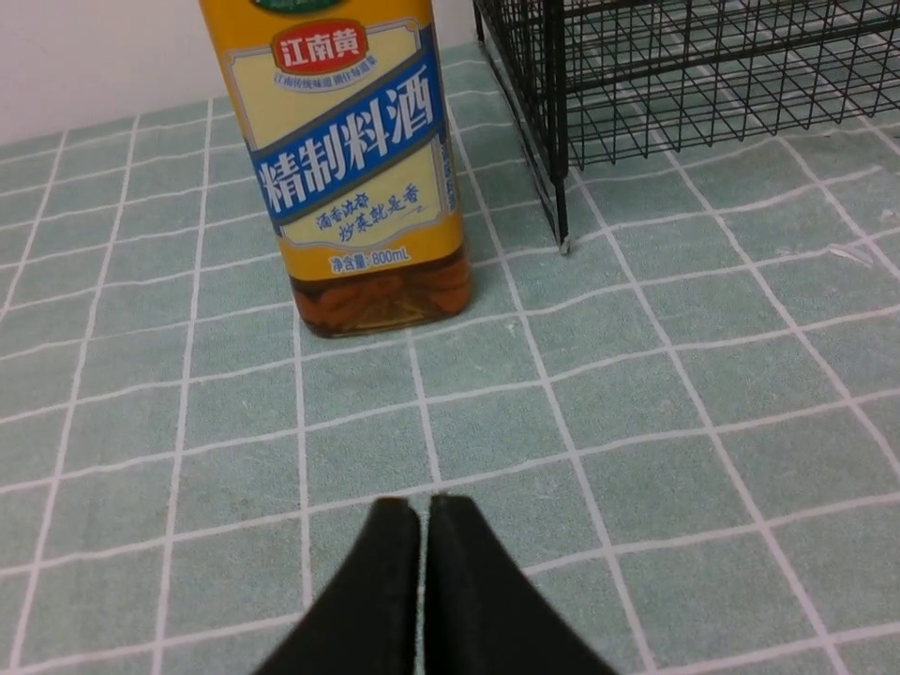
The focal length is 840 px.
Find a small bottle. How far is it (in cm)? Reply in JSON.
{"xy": [331, 67], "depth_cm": 28.3}
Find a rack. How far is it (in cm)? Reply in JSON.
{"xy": [636, 78], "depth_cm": 46.4}
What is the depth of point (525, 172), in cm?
43.2
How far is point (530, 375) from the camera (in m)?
0.325
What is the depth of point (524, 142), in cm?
45.0
